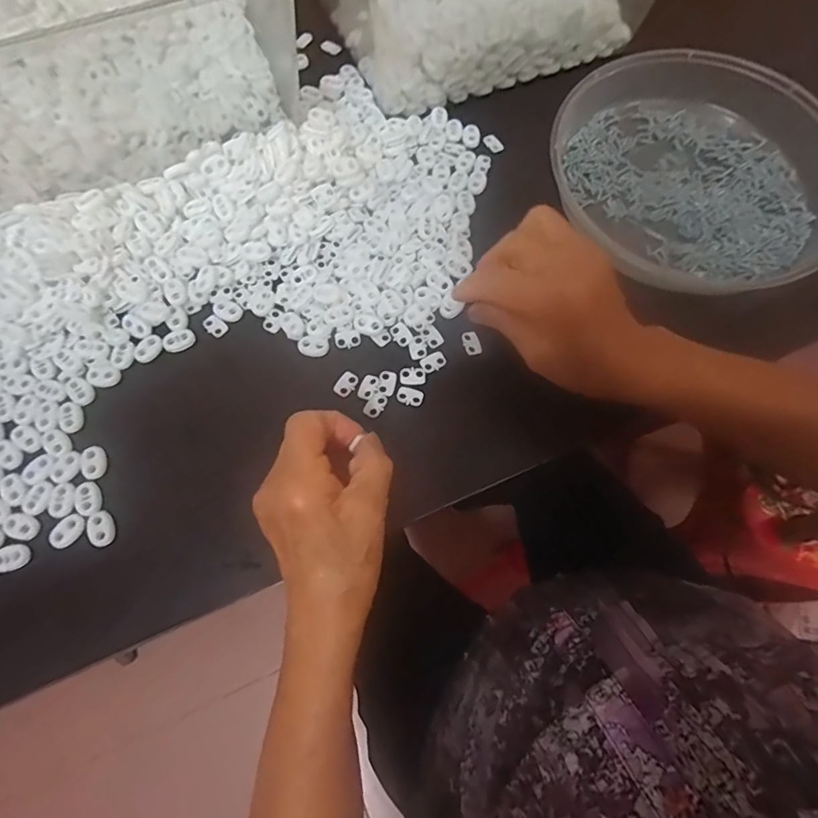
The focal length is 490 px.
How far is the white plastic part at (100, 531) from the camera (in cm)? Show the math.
Opposite edges: (100, 510), (100, 547)
True size ≈ 2.4 cm
Size in the image = 547 − 510 = 37 px
Distance = focal length × true size ÷ size in the image = 490 × 2.4 ÷ 37 = 31.8 cm
